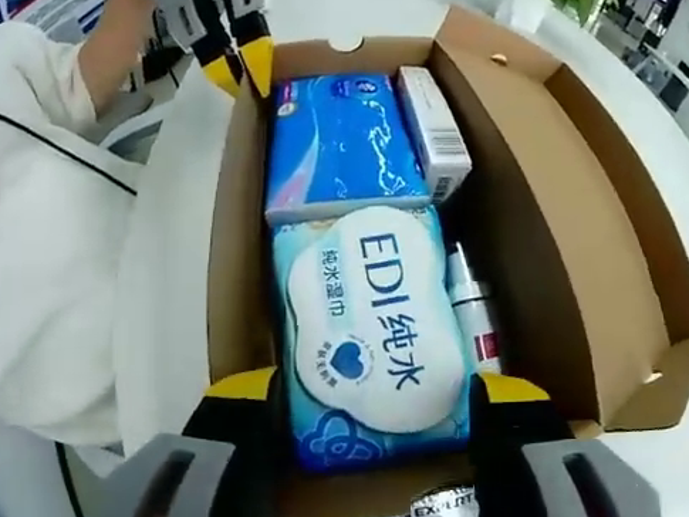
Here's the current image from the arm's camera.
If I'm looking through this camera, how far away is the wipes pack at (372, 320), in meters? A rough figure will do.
0.13 meters

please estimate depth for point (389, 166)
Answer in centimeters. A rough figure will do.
17 centimeters

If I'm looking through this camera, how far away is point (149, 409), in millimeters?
166 millimeters

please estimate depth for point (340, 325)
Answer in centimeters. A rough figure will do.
13 centimeters

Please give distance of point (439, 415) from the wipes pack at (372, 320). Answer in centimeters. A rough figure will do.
5 centimeters

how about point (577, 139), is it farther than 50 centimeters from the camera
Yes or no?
No

